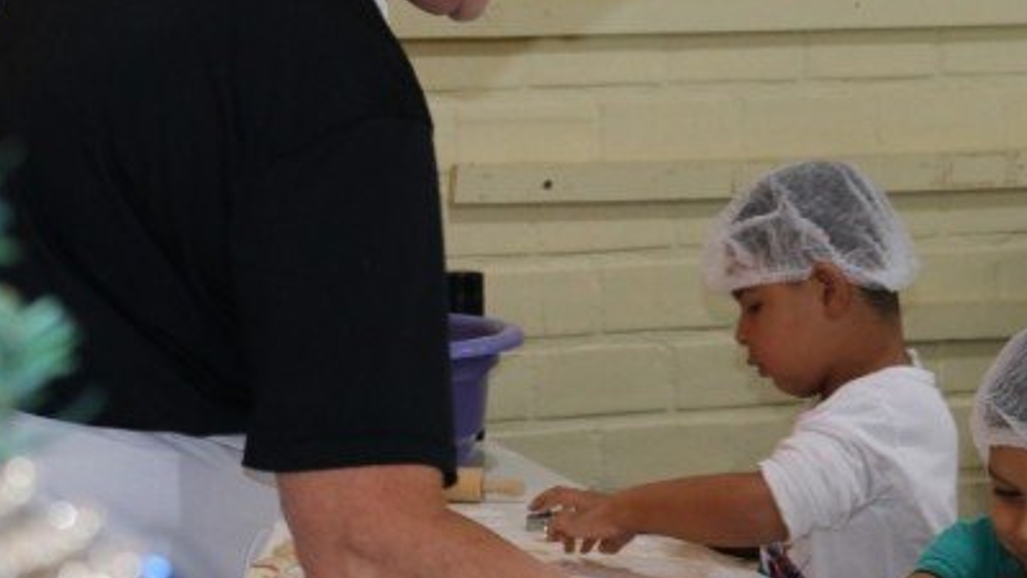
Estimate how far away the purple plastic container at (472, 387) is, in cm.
362.8
